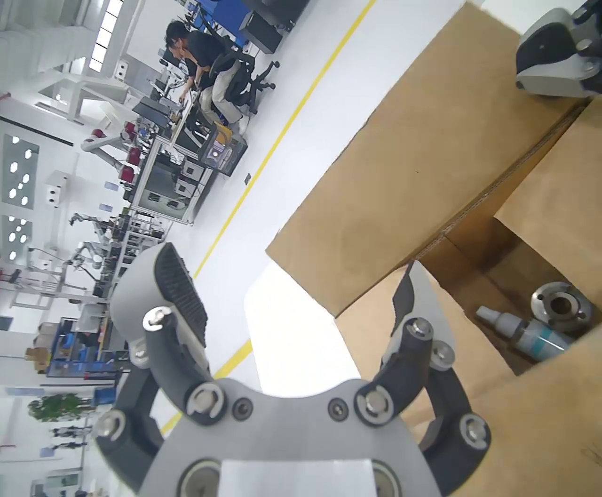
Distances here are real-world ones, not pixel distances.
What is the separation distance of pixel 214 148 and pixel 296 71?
1.192 meters

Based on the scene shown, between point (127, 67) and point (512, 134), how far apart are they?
7.228 m

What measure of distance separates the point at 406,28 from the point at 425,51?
5.694ft

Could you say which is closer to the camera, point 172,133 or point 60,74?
point 172,133

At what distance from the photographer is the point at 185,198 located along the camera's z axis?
10.680 ft

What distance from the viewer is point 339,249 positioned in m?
0.265

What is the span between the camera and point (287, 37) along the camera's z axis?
2609 millimetres

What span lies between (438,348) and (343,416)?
0.153ft

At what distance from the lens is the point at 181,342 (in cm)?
7.8

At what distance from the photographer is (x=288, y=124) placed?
6.729 ft

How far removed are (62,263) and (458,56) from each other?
647.9 cm

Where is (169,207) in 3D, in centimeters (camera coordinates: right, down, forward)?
(-182.7, -62.6, 326.5)

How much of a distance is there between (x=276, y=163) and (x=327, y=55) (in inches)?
39.66

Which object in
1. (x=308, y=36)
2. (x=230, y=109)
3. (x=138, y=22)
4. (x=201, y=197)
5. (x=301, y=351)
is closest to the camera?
(x=301, y=351)

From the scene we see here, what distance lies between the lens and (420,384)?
0.067 m

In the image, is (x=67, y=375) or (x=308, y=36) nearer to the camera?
(x=308, y=36)

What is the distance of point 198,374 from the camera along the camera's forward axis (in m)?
0.069

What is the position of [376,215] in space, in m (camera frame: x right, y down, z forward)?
(0.089, -0.037, 0.240)

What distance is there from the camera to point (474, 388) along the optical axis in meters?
0.160

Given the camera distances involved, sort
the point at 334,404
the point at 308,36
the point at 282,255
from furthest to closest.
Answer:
the point at 308,36
the point at 282,255
the point at 334,404

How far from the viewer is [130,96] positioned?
4934mm

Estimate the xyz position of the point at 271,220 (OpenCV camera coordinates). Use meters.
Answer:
(-0.177, -0.251, 1.867)

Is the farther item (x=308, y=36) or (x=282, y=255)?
(x=308, y=36)
